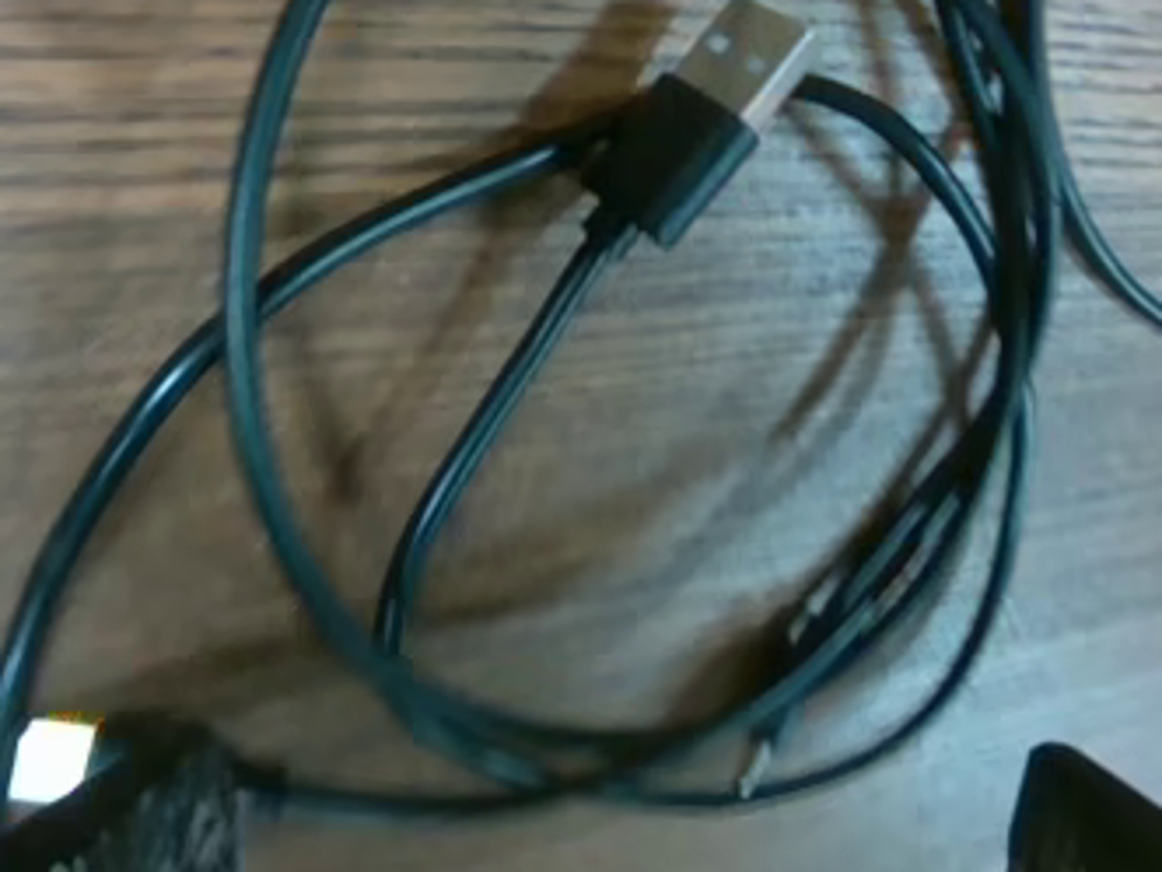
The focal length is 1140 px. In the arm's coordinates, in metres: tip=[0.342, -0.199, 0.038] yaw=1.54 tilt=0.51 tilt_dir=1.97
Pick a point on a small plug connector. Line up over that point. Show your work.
Small plug connector: at (687, 138)
Where the gripper would land: (440, 566)
Gap right in the picture ≈ 0.025 m
Gap up in the picture ≈ 0.053 m
Picture right, in the arm's axes = (cos(yaw), sin(yaw)) = (cos(1.54), sin(1.54)) = (0.031, 1.000)
Picture up, in the arm's axes = (-sin(yaw), cos(yaw)) = (-1.000, 0.031)
Move = gap right * picture right + gap up * picture up = 0.025 * (0.031, 1.000) + 0.053 * (-1.000, 0.031) = (-0.052, 0.027) m
New position = tip + move = (0.342, -0.199) + (-0.052, 0.027) = (0.290, -0.172) m
Distance to move = sqrt((-0.052)^2 + 0.027^2) = 0.059 m
Lined up already (within 0.02 m)? 0.059 >= 0.02, so no
